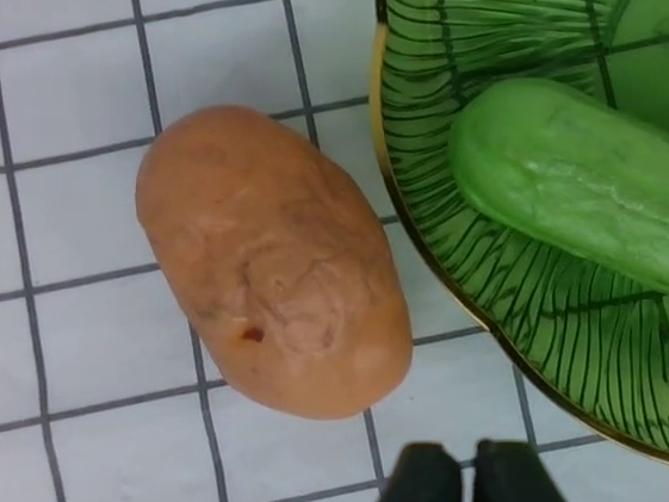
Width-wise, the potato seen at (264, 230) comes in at 5.7 centimeters.
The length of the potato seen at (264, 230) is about 9.1 centimeters.
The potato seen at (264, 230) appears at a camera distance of 27.5 centimeters.
